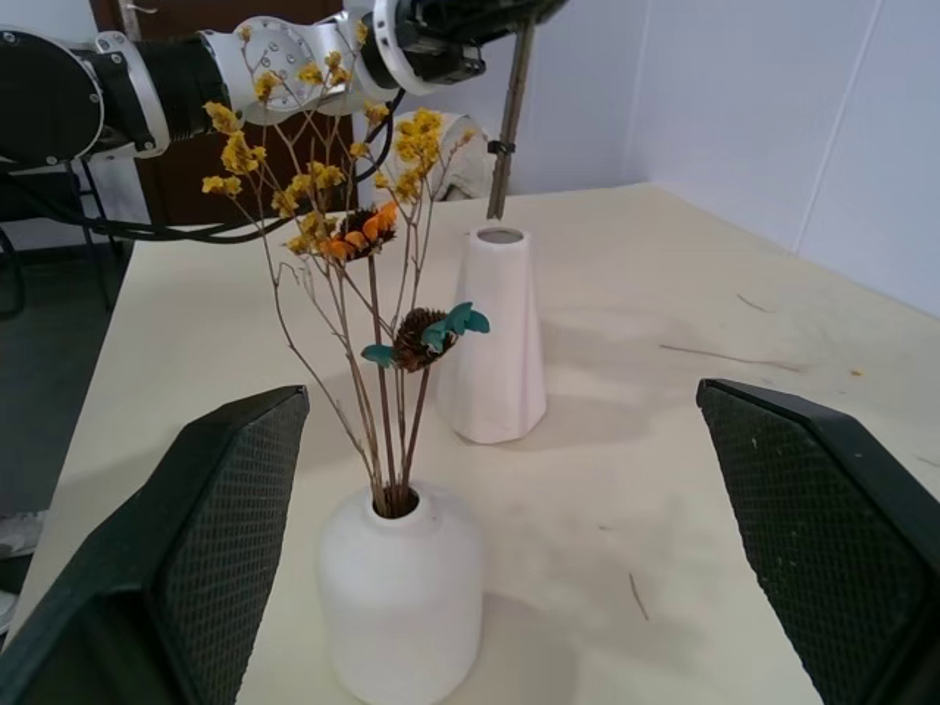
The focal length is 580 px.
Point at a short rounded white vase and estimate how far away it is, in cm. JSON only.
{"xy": [403, 579], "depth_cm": 21.9}
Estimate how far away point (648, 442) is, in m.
0.429
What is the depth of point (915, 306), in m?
0.648
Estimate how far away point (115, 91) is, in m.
0.303
